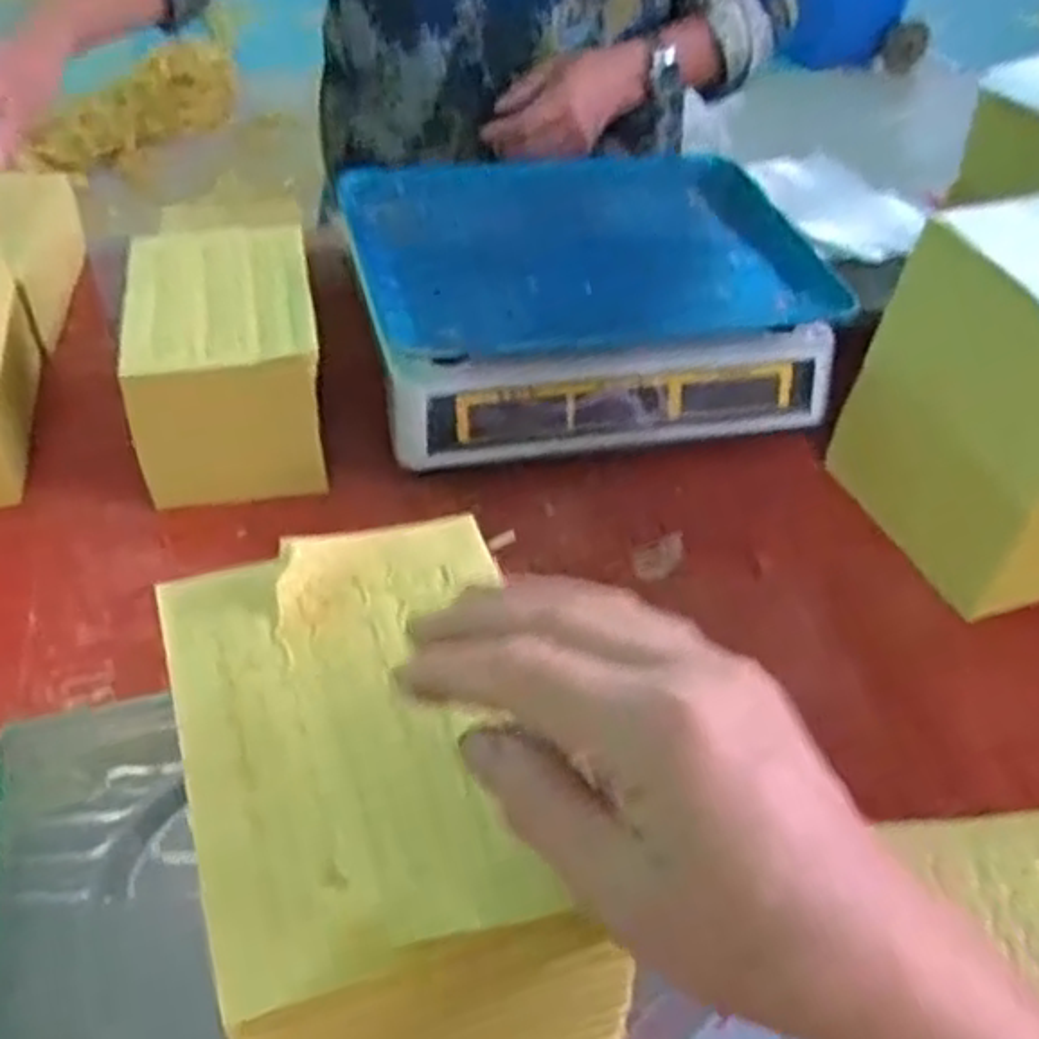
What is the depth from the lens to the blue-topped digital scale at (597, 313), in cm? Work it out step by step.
Opposite edges: (376, 341), (850, 285)
Real span across the line of sight ≈ 36.0 cm
Apparent span = sqrt((850 - 376)^2 + (341 - 285)^2) = 477 px
Focal length ≈ 1060 px
Distance from the camera = focal length * real span / apparent span = 1060 * 36.0 / 477 = 80.0 cm
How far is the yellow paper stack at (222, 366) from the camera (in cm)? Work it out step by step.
Opposite edges: (225, 226), (225, 504)
Real span across the line of sight ≈ 18.8 cm
Apparent span = 504 - 226 = 278 px
Distance from the camera = focal length * real span / apparent span = 1060 * 18.8 / 278 = 71.7 cm
